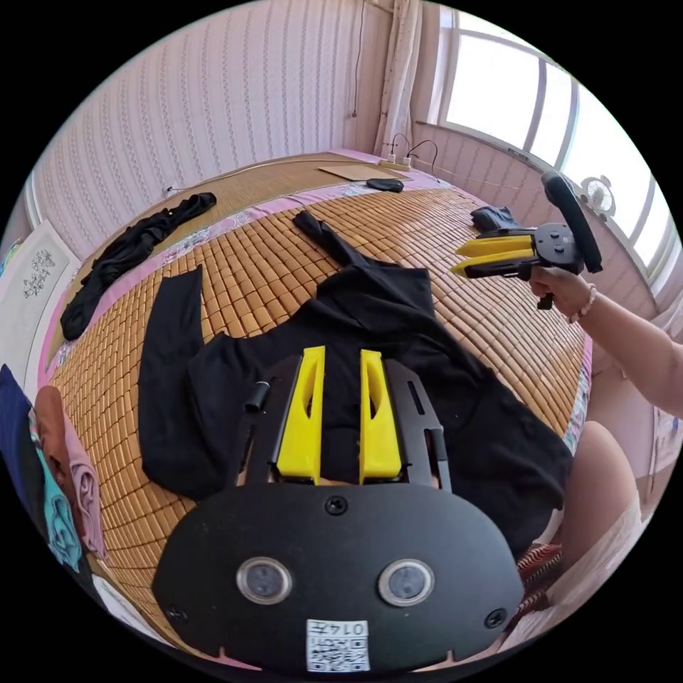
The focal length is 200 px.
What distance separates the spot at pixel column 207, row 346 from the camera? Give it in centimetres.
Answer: 26.3 cm
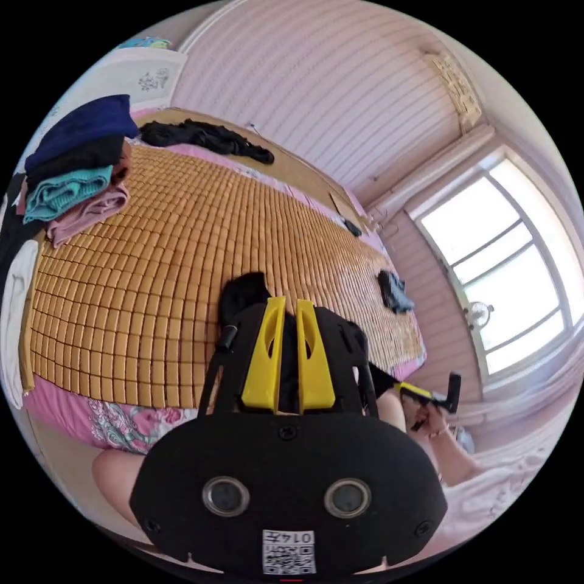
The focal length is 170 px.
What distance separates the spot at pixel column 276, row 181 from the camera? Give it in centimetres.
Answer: 78.8 cm
